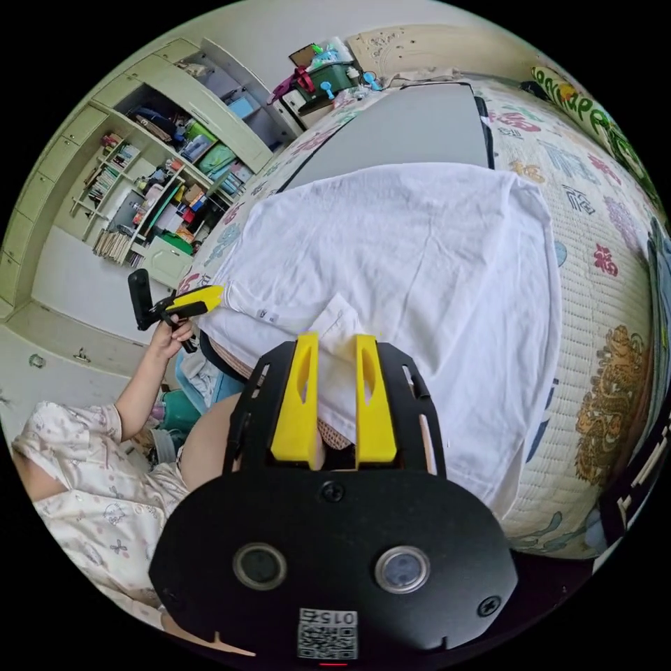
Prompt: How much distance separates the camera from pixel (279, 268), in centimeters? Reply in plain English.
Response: The distance from the camera to pixel (279, 268) is 48.0 centimeters.

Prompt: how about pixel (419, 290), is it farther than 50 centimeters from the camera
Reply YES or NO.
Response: NO

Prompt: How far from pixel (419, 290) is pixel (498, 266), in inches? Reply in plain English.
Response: Measured point to point, pixel (498, 266) and pixel (419, 290) are 5.9 inches apart.

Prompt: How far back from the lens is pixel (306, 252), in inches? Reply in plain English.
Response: Measured from the camera, pixel (306, 252) is 17.4 inches away.

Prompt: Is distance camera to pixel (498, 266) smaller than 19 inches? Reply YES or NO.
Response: YES

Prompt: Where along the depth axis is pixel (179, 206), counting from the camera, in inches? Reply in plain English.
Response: The range from the camera to pixel (179, 206) is 101.7 inches.

